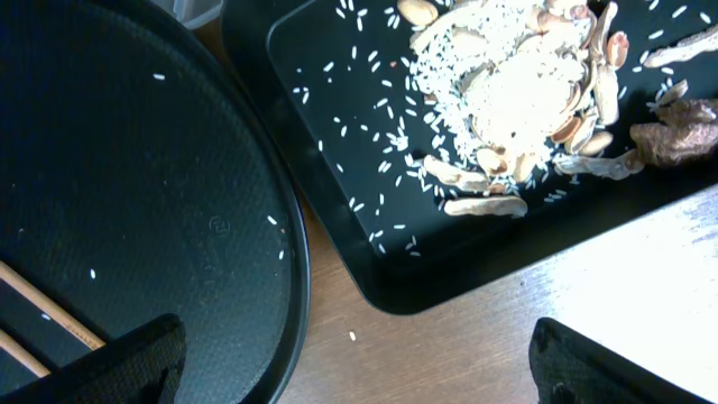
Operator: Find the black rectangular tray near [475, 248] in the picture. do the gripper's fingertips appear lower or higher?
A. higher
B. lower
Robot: B. lower
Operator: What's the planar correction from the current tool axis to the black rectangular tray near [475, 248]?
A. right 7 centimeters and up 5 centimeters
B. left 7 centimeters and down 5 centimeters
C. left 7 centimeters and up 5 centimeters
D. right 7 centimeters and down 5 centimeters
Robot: D. right 7 centimeters and down 5 centimeters
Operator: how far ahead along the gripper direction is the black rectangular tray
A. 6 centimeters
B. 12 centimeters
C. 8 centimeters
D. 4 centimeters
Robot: B. 12 centimeters
